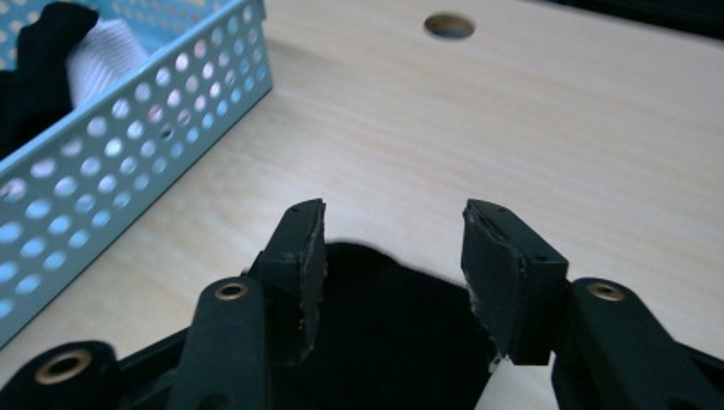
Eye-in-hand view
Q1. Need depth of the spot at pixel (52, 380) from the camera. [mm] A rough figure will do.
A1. 52 mm

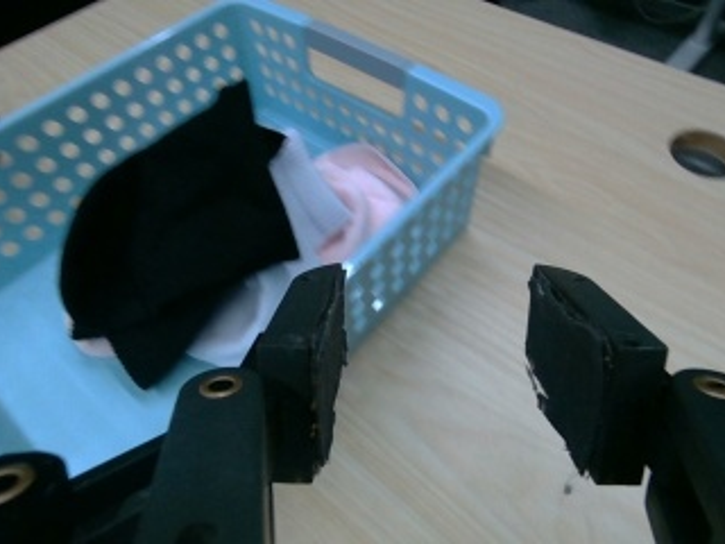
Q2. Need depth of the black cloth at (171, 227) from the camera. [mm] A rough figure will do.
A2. 252 mm

